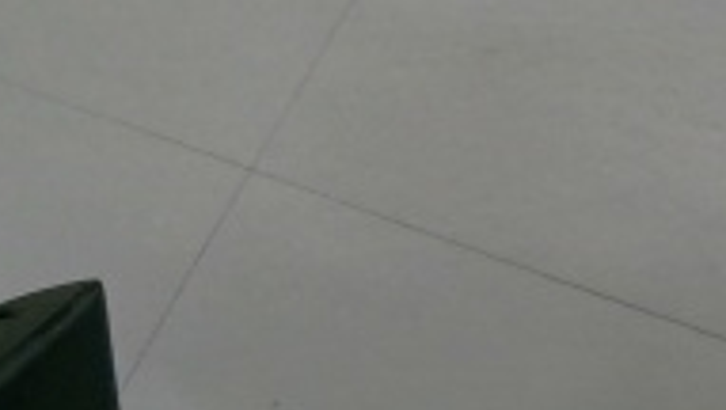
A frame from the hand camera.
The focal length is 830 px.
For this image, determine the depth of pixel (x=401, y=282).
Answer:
188 mm
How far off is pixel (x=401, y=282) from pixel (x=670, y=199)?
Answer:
65 mm
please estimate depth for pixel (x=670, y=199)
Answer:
186 mm
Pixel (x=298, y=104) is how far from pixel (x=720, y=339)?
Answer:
117 mm
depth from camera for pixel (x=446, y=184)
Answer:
198 mm
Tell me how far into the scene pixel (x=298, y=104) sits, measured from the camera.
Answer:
216 mm
